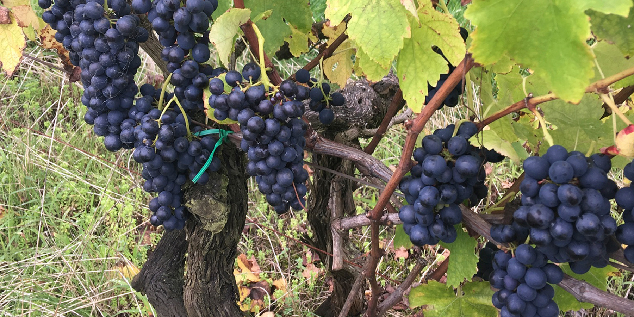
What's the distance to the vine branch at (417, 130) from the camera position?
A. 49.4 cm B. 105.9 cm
A

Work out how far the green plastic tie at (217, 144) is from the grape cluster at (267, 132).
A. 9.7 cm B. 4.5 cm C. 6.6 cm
A

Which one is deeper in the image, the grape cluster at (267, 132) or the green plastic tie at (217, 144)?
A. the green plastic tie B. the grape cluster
A

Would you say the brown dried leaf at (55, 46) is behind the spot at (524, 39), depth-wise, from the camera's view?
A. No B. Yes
B

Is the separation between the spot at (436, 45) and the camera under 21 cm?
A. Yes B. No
B

